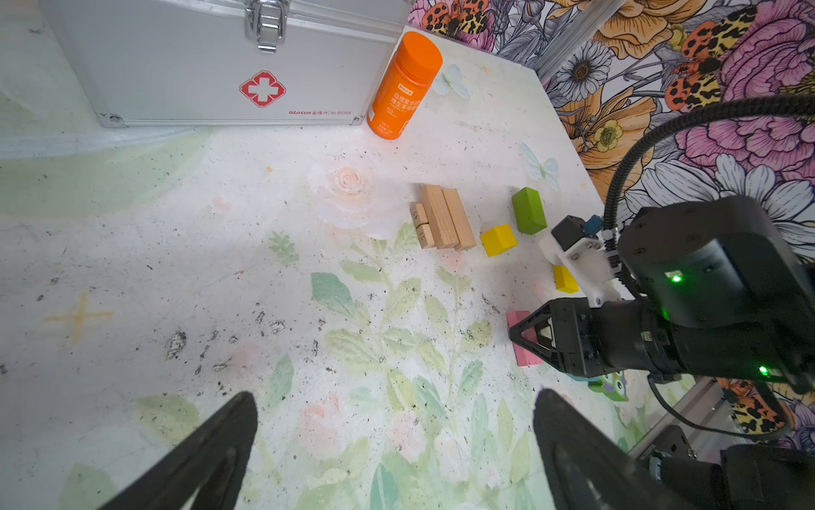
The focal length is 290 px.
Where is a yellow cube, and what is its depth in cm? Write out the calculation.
Position in the image: (499, 238)
Edge pixels: (484, 247), (512, 233)
Size in pixels = √((512 − 484)² + (247 − 233)²) = 31 px
Real size ≈ 4.0 cm
Distance = focal length × real size ÷ size in pixels = 290 × 4.0 ÷ 31 = 37.4 cm
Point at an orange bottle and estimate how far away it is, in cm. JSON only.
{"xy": [414, 66], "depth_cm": 30.5}
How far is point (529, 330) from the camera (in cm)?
34.9
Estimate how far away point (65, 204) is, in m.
0.214
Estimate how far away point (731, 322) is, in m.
0.176
